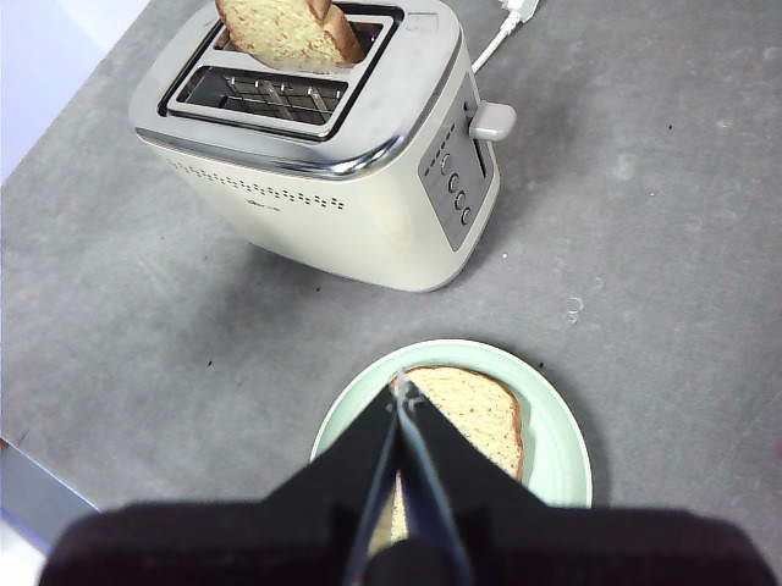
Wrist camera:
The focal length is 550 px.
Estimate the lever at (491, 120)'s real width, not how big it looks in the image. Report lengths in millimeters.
About 28 mm

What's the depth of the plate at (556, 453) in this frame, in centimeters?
About 38.5 cm

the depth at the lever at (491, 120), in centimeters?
About 37.9 cm

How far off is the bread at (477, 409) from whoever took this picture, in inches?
About 15.7 in

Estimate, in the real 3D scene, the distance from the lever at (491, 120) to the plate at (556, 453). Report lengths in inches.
About 9.3 in

